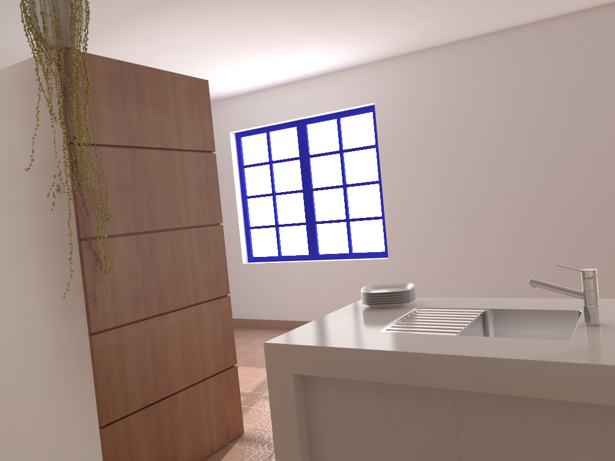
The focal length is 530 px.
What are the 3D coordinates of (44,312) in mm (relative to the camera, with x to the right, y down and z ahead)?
(-1188, 370, 2402)

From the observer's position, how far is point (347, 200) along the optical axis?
5200 mm

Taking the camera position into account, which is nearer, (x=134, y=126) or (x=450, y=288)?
(x=134, y=126)

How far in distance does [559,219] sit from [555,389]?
10.2 feet

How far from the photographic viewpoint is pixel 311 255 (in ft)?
17.9

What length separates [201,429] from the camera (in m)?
2.74

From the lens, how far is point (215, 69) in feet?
14.9

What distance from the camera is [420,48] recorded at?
452cm

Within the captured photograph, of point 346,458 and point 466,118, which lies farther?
point 466,118

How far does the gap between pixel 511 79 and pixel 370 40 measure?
1.16m

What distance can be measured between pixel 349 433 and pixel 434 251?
3.14 m

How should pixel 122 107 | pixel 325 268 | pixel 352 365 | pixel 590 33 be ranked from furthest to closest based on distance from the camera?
pixel 325 268, pixel 590 33, pixel 122 107, pixel 352 365

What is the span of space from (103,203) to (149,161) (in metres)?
0.39

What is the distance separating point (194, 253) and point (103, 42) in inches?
71.9

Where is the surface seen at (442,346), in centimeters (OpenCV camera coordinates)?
(40, 34, 156)

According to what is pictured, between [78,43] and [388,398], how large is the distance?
6.17ft

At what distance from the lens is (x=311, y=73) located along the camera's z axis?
499 centimetres

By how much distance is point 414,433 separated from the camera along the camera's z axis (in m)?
1.60

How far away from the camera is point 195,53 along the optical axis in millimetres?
4064

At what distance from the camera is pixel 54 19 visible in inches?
84.7

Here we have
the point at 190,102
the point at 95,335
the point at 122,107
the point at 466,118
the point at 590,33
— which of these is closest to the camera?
the point at 95,335

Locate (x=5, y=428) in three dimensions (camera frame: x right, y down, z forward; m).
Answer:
(-1.51, 0.99, 2.66)

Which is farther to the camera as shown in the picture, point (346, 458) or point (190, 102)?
point (190, 102)
